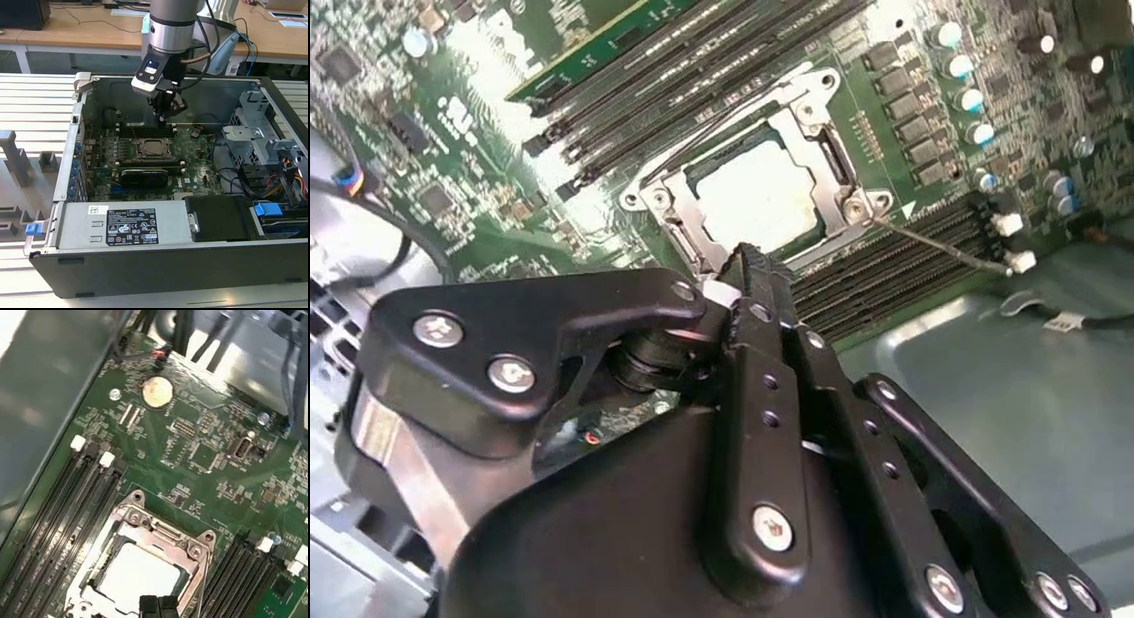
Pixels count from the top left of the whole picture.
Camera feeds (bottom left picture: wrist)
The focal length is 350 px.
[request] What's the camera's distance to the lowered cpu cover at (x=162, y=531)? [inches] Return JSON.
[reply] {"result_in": 8.9}
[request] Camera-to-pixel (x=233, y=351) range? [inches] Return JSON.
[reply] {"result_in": 9.9}
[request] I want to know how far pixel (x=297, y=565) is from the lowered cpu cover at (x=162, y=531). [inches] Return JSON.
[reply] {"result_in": 3.4}
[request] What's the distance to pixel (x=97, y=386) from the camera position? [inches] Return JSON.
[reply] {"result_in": 9.0}
